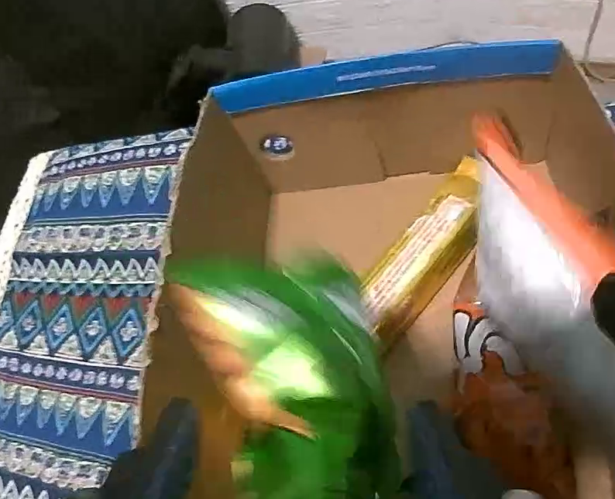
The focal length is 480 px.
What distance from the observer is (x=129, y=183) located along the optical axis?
403mm

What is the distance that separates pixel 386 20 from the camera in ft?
2.77

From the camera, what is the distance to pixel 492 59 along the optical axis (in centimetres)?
25.3

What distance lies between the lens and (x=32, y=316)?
0.37 meters

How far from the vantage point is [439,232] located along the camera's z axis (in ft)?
0.93

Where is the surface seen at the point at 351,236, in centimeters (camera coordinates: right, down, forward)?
(3.1, -0.9, 33.8)

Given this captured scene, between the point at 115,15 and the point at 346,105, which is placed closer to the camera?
the point at 346,105

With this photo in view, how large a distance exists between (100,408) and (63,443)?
43 millimetres

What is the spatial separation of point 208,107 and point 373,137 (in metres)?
0.11

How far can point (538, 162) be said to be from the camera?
32.4 cm

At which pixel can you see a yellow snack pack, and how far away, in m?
[427, 244], 0.282 m

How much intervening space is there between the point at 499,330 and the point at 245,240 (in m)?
0.18

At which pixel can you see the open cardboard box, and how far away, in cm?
(381, 73), 27.1 cm

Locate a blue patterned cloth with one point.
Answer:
[56,305]

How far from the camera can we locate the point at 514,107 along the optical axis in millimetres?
282

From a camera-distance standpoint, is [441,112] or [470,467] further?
[441,112]

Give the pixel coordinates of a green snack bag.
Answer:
(304, 383)

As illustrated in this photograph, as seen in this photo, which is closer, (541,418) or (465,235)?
(541,418)

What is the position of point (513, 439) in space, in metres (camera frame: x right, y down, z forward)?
(0.088, 0.079, 0.175)

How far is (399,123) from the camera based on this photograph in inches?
12.05

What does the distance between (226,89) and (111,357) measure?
21.7 cm
